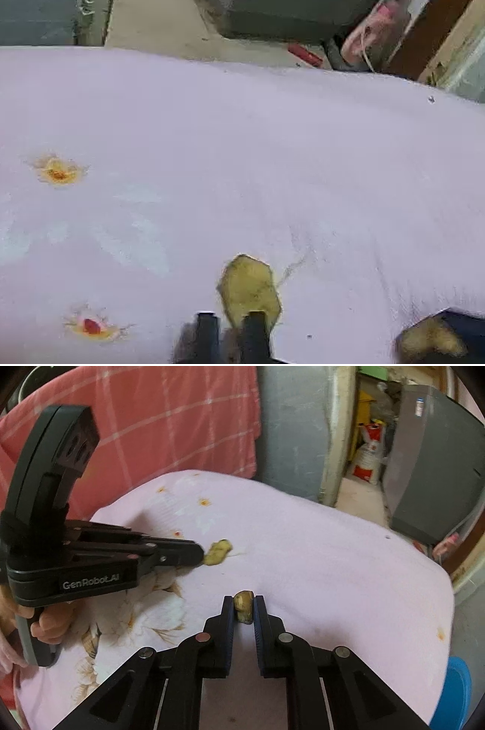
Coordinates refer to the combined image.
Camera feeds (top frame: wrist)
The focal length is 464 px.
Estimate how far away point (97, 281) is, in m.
0.119
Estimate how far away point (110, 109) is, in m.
0.155
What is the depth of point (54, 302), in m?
0.109
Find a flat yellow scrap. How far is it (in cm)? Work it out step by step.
Position in the image: (247, 285)
Edge pixels: (219, 298), (278, 289)
Apparent size = √((278 - 219)² + (298 - 289)²) = 60 px
True size ≈ 1.8 cm
Depth = focal length · true size / apparent size = 464 · 1.8 / 60 = 13.9 cm
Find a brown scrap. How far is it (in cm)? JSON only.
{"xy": [428, 342], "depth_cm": 12.9}
